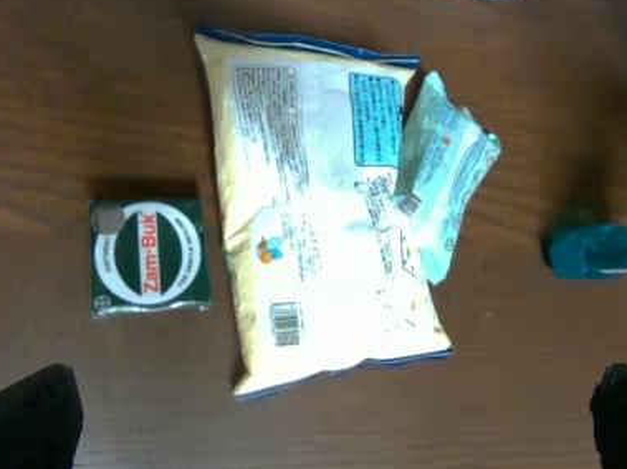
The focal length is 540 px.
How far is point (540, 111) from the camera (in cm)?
43.9
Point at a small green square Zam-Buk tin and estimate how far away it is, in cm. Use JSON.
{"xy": [149, 232], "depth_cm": 29.4}
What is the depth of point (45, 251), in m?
0.298
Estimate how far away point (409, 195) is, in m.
0.343
